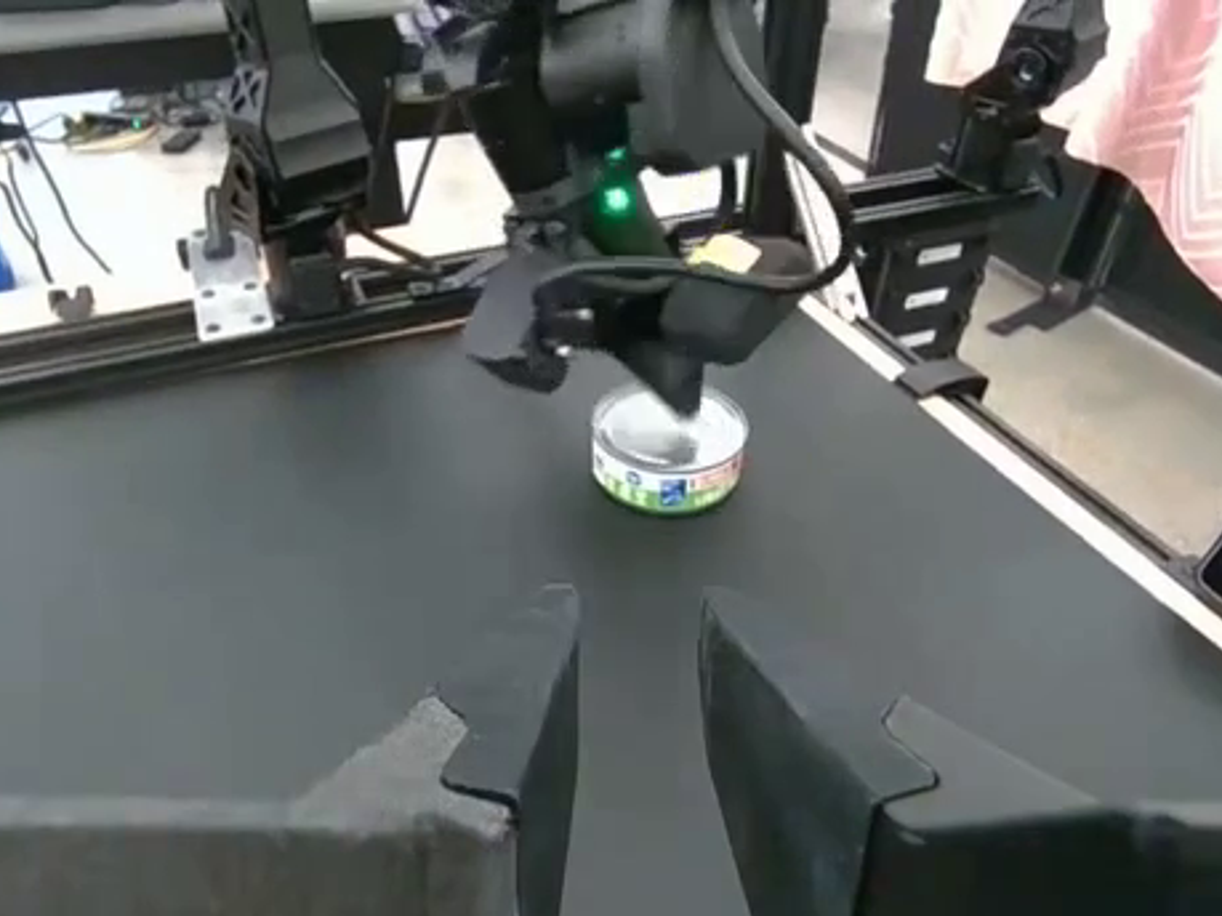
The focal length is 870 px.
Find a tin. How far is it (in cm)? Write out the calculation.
Pixel: (666, 456)
Endpoints: (592, 451), (741, 451)
Apparent size = 741 - 592 = 149 px
Physical size ~ 8.1 cm
Depth = focal length * physical size / apparent size = 870 * 8.1 / 149 = 47.3 cm
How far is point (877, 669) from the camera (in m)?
0.390
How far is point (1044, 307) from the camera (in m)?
2.435
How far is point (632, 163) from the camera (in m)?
0.367
